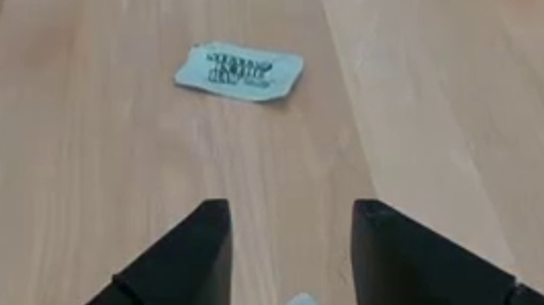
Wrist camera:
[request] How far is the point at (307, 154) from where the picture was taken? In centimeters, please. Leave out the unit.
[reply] 29.9
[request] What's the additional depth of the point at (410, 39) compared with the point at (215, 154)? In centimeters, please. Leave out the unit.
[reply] 5.6
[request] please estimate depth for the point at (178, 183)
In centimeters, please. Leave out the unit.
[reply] 28.7
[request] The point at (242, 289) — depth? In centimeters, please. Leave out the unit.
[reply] 25.4
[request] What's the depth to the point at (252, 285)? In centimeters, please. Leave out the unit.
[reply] 25.4
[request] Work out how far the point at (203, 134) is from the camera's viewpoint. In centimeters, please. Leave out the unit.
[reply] 30.8
